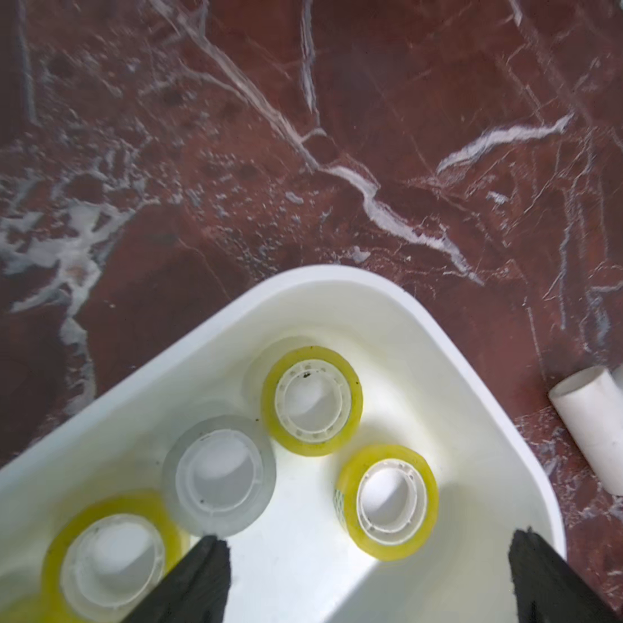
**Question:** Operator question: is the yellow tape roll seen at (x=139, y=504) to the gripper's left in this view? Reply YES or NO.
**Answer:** YES.

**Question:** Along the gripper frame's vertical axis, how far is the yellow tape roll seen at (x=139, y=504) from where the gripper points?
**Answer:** Down: 3.9 centimeters.

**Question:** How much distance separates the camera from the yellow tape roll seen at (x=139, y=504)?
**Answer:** 15.4 centimeters.

